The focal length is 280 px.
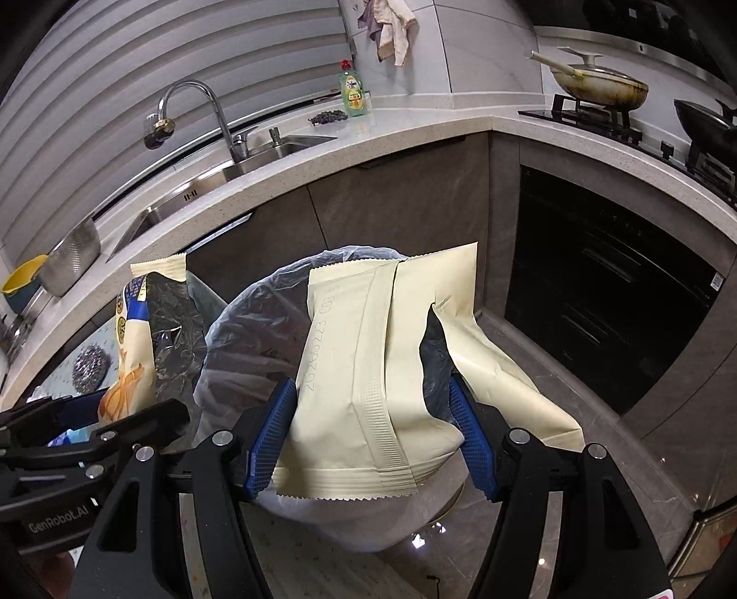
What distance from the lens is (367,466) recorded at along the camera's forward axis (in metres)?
0.090

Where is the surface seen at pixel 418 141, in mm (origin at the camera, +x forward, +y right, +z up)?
(515, 101, 350)

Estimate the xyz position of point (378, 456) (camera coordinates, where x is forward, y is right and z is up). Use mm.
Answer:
(89, 3, -50)

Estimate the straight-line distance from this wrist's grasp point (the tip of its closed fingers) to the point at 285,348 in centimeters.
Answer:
23.9

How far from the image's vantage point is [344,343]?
11.3cm

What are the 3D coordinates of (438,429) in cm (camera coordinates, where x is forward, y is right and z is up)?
(9.0, 2.3, -4.1)

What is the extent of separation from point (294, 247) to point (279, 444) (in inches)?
19.12

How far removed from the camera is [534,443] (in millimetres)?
67

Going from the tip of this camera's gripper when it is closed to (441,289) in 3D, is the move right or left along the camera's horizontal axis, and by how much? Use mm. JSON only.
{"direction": "right", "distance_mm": 32}

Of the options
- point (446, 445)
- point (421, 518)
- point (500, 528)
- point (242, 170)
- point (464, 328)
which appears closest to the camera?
point (500, 528)

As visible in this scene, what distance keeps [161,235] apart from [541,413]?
20.61 inches

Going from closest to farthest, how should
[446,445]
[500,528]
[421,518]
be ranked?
[500,528] → [446,445] → [421,518]

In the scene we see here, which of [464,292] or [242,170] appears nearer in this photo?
[464,292]

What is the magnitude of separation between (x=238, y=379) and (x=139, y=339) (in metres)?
0.181

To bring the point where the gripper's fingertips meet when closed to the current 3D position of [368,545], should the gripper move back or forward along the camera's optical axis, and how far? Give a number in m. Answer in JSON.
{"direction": "forward", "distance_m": 0.052}

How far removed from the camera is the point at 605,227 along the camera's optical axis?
46.8cm

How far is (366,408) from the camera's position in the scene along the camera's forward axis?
0.302 ft

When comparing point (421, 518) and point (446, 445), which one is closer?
point (446, 445)

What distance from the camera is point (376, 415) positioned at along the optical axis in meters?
0.091

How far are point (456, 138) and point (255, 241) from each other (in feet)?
1.659

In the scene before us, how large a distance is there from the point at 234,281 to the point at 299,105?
0.799m

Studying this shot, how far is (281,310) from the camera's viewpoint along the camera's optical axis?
318 millimetres

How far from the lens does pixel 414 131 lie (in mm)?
497

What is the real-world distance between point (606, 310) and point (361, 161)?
2.304 feet

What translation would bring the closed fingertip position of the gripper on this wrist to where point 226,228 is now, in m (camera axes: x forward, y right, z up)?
(0.298, -0.244, 0.175)

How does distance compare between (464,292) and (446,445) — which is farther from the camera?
(464,292)

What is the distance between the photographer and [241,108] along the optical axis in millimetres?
749
